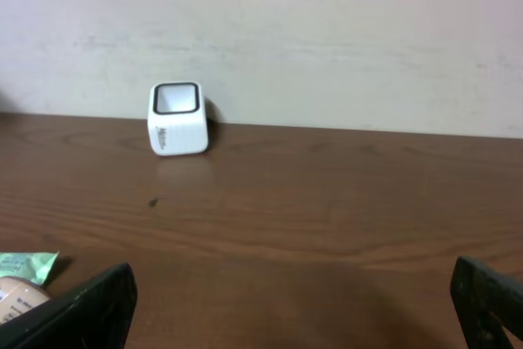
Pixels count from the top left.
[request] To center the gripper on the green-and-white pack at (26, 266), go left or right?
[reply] left
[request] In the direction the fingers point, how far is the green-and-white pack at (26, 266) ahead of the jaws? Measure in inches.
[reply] 5.7 inches
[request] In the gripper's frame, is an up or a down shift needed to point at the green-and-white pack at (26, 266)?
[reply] down
